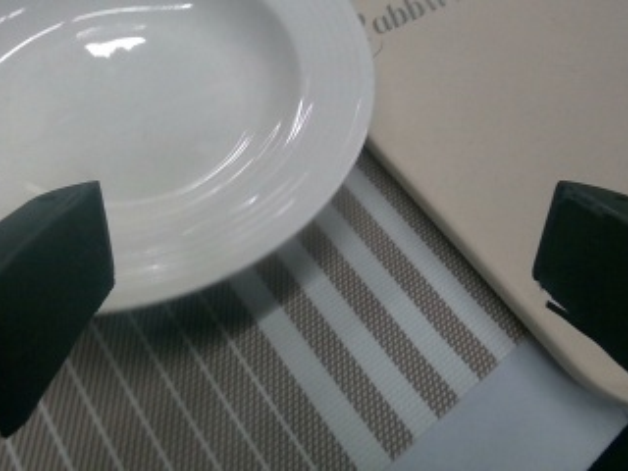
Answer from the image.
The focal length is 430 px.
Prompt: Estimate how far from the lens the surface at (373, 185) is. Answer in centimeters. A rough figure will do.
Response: 20 cm

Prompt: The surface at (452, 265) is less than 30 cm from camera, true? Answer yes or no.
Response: yes

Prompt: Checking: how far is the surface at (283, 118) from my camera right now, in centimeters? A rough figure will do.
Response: 18 cm

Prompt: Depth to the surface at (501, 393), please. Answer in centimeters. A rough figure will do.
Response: 16 cm

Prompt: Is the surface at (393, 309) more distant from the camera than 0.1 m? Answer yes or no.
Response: yes

